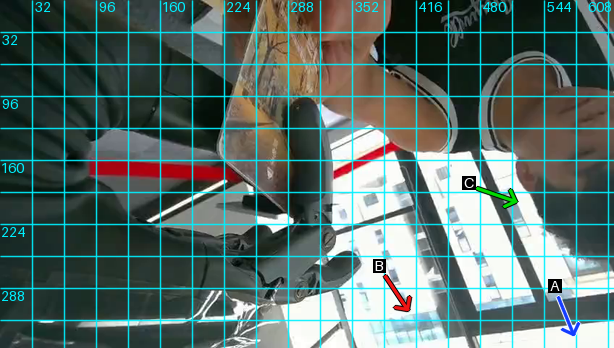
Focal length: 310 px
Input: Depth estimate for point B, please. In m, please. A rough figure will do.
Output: 3.0
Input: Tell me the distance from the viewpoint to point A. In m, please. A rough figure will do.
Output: 2.2
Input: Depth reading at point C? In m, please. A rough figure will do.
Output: 2.5
